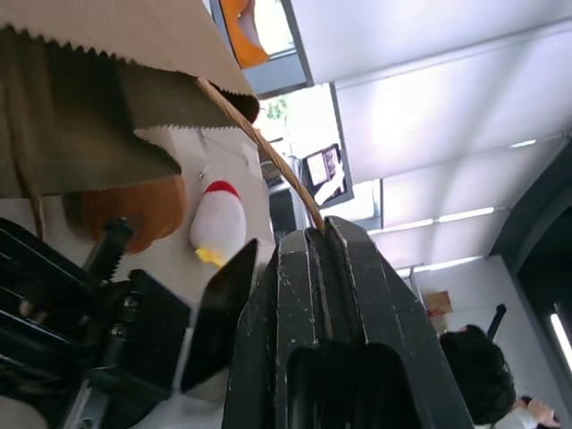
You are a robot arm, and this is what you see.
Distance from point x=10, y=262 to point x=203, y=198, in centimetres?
29.4 centimetres.
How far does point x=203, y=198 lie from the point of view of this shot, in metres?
0.408 metres.
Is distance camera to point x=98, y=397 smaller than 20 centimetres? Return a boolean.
True
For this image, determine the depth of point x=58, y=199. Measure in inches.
9.0 inches.
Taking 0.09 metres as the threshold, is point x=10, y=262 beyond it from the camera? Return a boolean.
True
